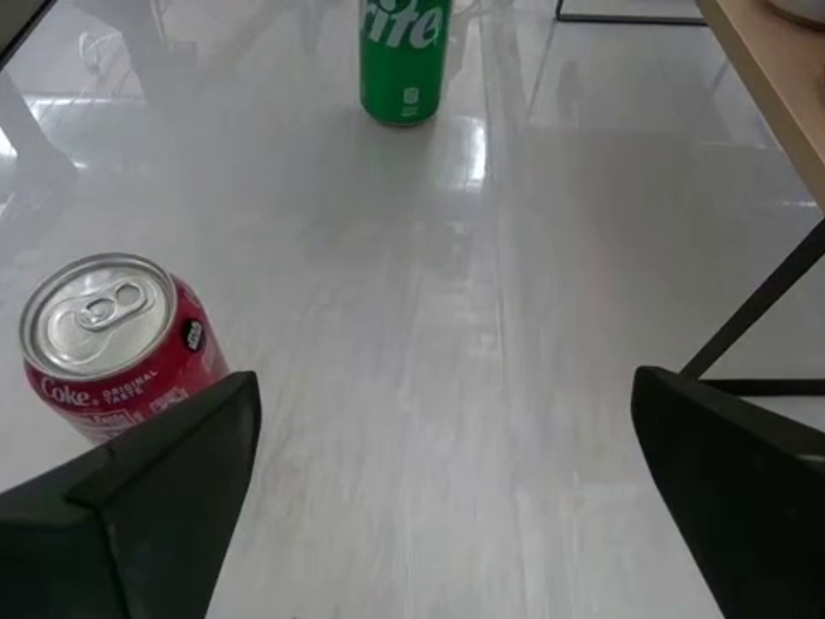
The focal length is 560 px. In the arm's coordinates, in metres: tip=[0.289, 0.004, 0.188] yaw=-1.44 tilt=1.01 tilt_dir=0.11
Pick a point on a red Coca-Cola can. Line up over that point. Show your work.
Red Coca-Cola can: pixel (116, 334)
Spot straight below the gripper: (403, 601)
Gap right in the image ≈ -0.106 m
Gap up in the image ≈ 0.060 m
Image right, in the arm's axes = (cos(yaw), sin(yaw)) = (cos(-1.44), sin(-1.44)) = (0.130, -0.991)
Image up, in the arm's axes = (-sin(yaw), cos(yaw)) = (0.991, 0.130)
Move = gap right · image right + gap up · image up = -0.106 · (0.130, -0.991) + 0.060 · (0.991, 0.130) = (0.046, 0.113) m
New position = tip + move = (0.289, 0.004) + (0.046, 0.113) = (0.335, 0.117) m
Distance to move = √(0.046² + 0.113²) = 0.122 m
Lined up before moving (within 0.02 m)? 0.122 ≥ 0.02, so no
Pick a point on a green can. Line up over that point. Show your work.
Green can: pixel (387, 86)
Spot straight below the gripper: (403, 601)
Gap right in the image ≈ -0.012 m
Gap up in the image ≈ 0.345 m
Image right, in the arm's axes = (cos(yaw), sin(yaw)) = (cos(-1.44), sin(-1.44)) = (0.130, -0.991)
Image up, in the arm's axes = (-sin(yaw), cos(yaw)) = (0.991, 0.130)
Move = gap right · image right + gap up · image up = -0.012 · (0.130, -0.991) + 0.345 · (0.991, 0.130) = (0.340, 0.057) m
New position = tip + move = (0.289, 0.004) + (0.340, 0.057) = (0.629, 0.061) m
Distance to move = √(0.340² + 0.057²) = 0.345 m
Lined up before moving (within 0.02 m)? 0.345 ≥ 0.02, so no
